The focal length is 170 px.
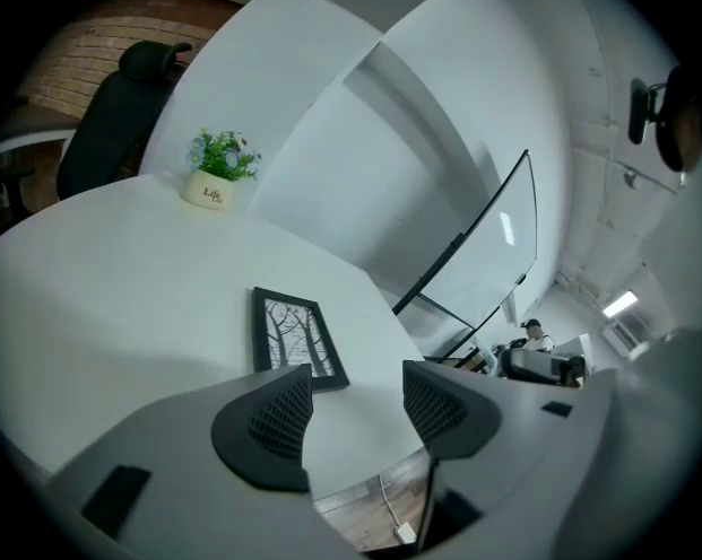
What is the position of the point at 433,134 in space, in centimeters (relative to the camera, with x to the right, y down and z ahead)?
(37.7, -67.4, 60.0)

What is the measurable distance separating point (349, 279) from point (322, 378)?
377mm

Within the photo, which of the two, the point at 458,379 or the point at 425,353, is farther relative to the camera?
the point at 425,353

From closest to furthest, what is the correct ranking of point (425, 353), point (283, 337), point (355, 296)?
point (283, 337)
point (355, 296)
point (425, 353)

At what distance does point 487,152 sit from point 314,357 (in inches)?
41.31

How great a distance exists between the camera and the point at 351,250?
83.5 centimetres

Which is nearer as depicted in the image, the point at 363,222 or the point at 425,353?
the point at 363,222

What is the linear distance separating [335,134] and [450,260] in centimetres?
68.4

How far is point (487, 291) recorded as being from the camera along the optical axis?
3.225 ft

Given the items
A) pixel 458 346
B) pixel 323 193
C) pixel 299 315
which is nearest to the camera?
pixel 299 315

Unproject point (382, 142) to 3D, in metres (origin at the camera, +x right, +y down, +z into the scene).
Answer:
(0.128, -0.568, 0.587)

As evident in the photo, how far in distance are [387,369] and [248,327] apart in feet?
0.790

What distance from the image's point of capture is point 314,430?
131mm

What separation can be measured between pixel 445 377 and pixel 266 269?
313 millimetres

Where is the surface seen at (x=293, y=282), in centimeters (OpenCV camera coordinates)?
(-11.1, 0.5, 32.0)

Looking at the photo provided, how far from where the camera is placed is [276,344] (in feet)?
0.589

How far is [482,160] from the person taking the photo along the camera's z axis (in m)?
0.579

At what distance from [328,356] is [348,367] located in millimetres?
44

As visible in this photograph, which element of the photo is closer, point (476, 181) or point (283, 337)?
point (283, 337)

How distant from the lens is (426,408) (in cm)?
6.4

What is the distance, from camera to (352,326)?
0.331 metres

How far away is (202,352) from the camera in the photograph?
122 mm

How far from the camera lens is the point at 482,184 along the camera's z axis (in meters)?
0.665
